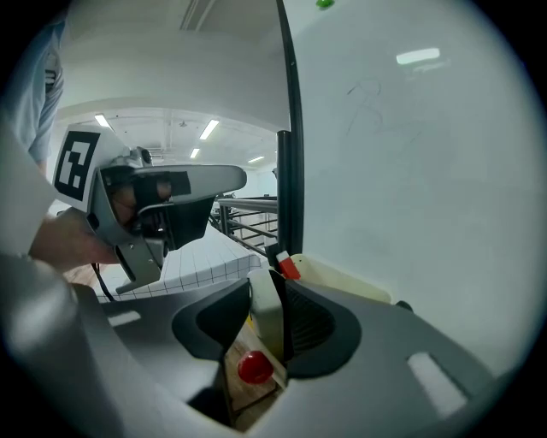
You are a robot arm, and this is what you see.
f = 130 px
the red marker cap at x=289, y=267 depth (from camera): 5.2 inches
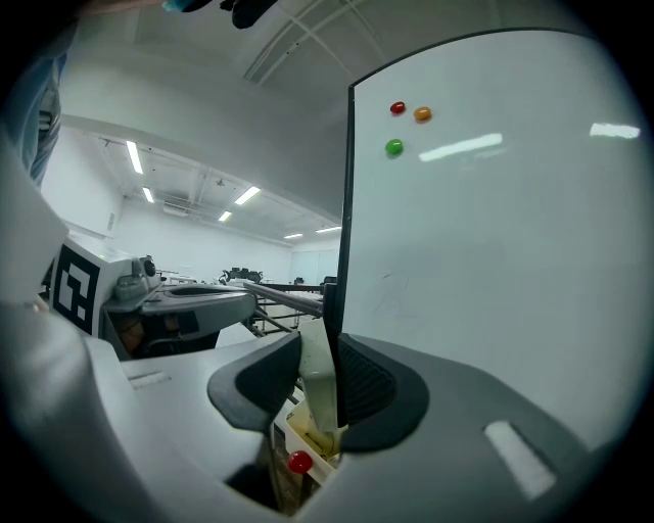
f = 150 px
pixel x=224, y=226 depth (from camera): 184.9 inches
